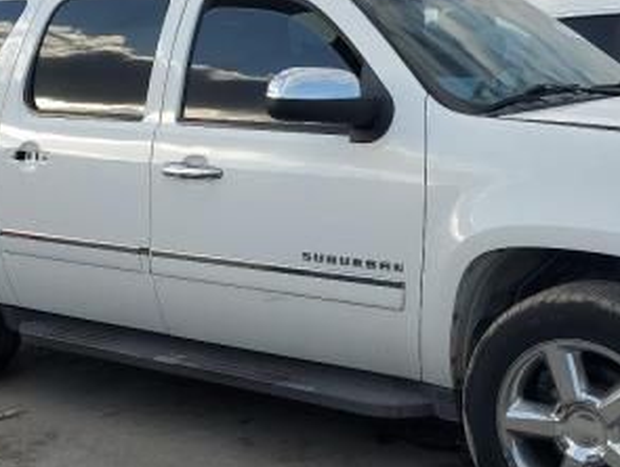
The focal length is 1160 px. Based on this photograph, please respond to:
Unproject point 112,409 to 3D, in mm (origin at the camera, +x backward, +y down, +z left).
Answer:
(-5186, 773, 865)

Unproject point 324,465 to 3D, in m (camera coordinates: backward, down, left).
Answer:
(-4.33, 0.87, -0.06)

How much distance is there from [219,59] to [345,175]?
821 mm

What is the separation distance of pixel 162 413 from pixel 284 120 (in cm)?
173

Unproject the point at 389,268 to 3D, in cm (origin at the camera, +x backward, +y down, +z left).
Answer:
(-374, 11, -26)

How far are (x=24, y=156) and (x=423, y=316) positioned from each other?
2034mm

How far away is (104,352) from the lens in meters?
4.70

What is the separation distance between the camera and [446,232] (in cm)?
358

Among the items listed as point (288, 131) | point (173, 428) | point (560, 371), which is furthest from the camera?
point (173, 428)

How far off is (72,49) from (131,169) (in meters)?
0.73

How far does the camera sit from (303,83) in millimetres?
3654

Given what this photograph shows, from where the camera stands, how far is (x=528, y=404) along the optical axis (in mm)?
3449

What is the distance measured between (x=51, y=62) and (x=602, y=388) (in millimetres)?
2782

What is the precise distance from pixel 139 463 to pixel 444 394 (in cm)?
132

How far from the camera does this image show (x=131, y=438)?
4.76 metres

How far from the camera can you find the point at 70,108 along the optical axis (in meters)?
4.78

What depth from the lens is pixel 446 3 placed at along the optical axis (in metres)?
4.33

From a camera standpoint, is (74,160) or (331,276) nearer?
(331,276)

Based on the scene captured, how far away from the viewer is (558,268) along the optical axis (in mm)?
3604

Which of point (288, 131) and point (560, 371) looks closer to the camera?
point (560, 371)

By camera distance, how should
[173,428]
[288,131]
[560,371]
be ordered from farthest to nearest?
[173,428]
[288,131]
[560,371]

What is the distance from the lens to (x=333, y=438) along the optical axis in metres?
4.63

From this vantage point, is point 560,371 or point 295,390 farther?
point 295,390
